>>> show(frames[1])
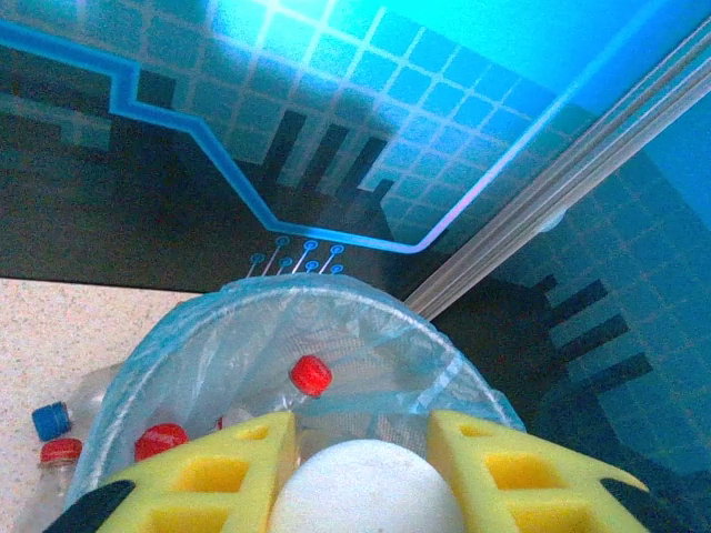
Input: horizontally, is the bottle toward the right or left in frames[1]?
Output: left
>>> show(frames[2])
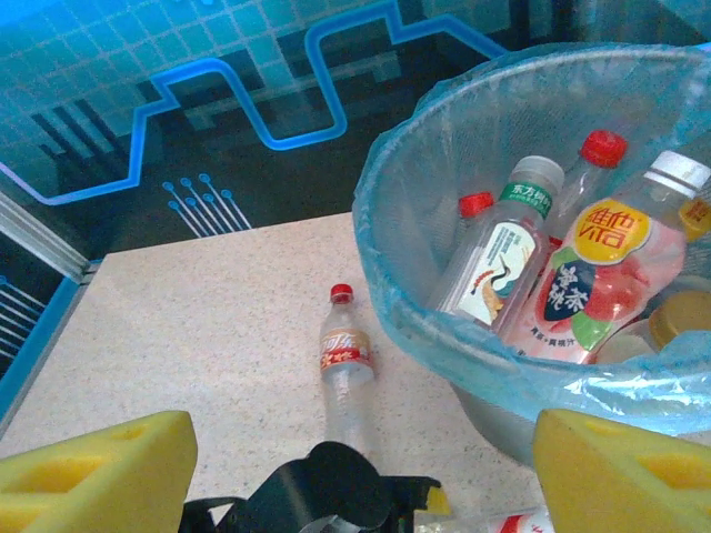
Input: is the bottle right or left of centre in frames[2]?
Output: right
